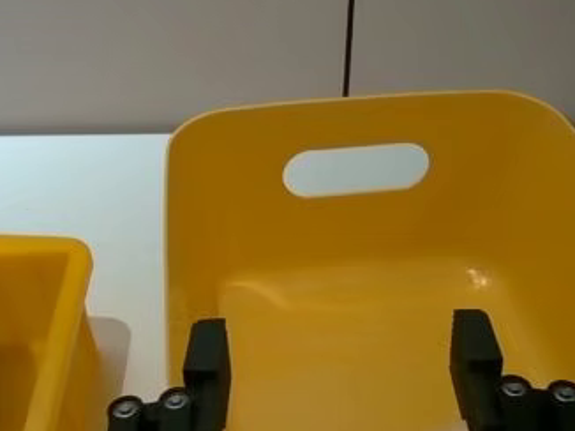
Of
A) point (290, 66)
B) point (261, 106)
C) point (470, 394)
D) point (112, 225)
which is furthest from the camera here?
point (290, 66)

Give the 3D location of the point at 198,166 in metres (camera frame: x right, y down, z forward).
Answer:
(-0.045, -0.025, 0.359)

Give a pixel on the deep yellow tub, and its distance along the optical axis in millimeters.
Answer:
[223, 195], 381 millimeters

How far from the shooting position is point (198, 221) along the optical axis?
376 mm

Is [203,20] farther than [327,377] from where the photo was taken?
Yes

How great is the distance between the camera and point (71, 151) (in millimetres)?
523

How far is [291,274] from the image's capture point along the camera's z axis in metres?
0.429

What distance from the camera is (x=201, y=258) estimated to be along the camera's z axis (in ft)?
1.291

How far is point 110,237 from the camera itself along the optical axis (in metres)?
0.460

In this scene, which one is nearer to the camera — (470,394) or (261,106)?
(470,394)

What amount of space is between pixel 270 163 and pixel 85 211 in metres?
0.165

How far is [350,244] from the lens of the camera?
1.398 ft

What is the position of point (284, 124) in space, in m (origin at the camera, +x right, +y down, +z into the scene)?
(-0.001, -0.047, 0.361)

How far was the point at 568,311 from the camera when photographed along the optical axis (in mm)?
361

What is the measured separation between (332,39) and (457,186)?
0.167 metres

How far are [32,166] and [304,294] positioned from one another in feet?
0.745

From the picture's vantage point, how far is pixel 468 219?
42.4 cm

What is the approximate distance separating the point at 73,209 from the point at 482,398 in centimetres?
38.2
